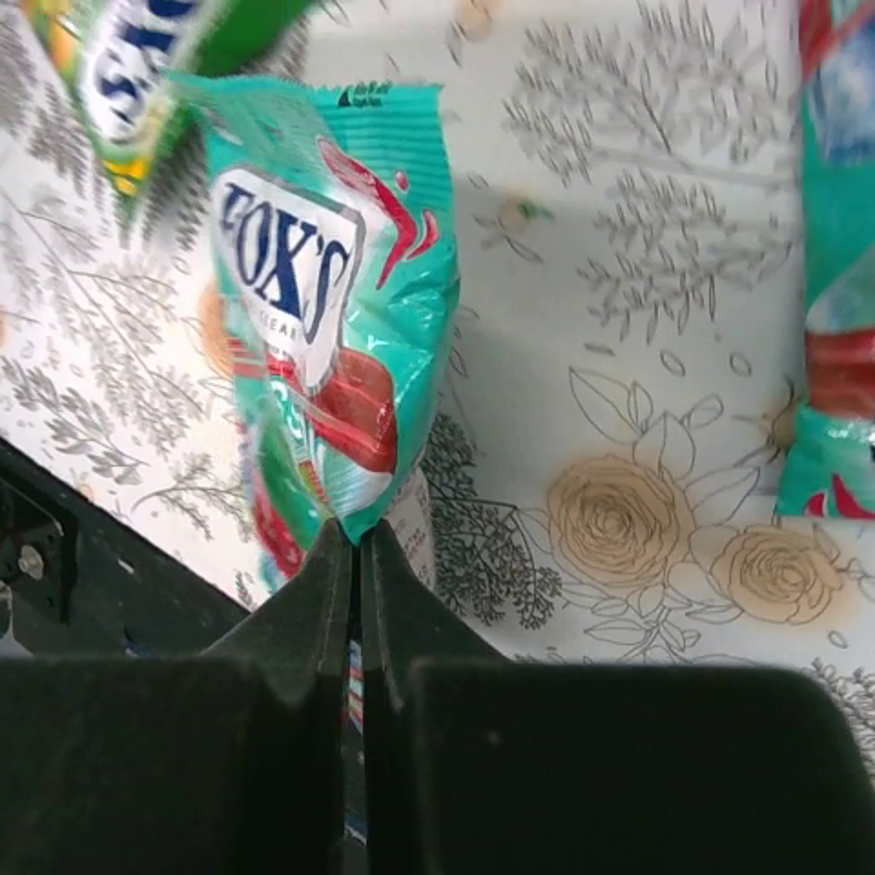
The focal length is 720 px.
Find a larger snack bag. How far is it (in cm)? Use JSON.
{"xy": [334, 245], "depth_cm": 11.8}
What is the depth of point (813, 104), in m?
0.139
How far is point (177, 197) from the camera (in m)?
0.264
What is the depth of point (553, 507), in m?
0.208
